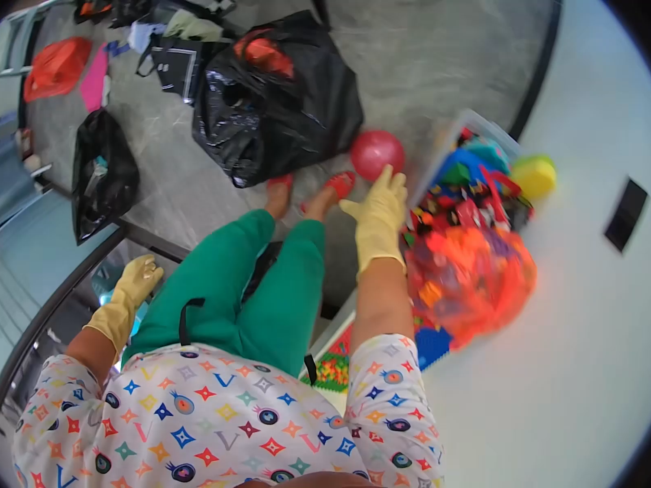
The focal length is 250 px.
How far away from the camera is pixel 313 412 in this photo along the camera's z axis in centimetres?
21.5

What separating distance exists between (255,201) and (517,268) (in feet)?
3.09

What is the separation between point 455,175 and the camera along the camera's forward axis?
0.58m

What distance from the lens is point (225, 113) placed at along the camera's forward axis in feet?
1.97

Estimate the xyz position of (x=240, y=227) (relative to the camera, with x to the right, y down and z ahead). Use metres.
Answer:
(-0.225, -0.045, 0.637)

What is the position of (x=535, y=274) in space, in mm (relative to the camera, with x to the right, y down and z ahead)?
(545, 73, 469)

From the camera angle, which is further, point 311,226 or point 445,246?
point 311,226

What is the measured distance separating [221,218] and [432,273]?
36.87 inches

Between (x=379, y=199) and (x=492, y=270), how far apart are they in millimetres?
288

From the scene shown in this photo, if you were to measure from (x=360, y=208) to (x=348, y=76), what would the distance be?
1.456 ft

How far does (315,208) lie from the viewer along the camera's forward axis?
34.13 inches

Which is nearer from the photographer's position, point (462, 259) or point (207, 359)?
point (207, 359)

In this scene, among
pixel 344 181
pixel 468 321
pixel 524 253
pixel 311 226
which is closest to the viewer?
pixel 524 253

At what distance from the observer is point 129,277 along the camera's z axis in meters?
0.39

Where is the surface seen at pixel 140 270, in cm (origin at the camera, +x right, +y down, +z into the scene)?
(-38.7, 5.5, 41.8)

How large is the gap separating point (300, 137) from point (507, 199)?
65.7cm

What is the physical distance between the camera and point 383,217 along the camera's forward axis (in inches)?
18.78

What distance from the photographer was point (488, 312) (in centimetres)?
46.7

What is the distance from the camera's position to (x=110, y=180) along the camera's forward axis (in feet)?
2.51

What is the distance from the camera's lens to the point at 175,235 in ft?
3.74

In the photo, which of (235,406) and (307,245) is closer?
(235,406)

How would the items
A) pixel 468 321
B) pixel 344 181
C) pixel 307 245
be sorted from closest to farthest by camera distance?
pixel 468 321
pixel 307 245
pixel 344 181

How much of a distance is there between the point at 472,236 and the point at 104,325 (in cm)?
69.8
